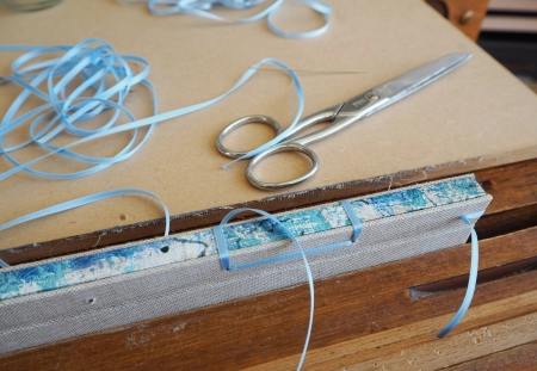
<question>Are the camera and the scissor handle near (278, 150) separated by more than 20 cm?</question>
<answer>yes</answer>
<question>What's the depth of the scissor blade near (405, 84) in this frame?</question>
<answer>~41.7 cm</answer>
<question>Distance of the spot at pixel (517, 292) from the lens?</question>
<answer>~35.5 cm</answer>
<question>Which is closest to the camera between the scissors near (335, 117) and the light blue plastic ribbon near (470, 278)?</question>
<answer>the light blue plastic ribbon</answer>
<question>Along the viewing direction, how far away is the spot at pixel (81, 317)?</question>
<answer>~32.9 cm</answer>
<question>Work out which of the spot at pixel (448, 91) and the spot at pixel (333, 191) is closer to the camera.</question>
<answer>the spot at pixel (333, 191)</answer>
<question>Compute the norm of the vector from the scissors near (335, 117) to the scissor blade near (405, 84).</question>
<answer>~5.6 cm</answer>
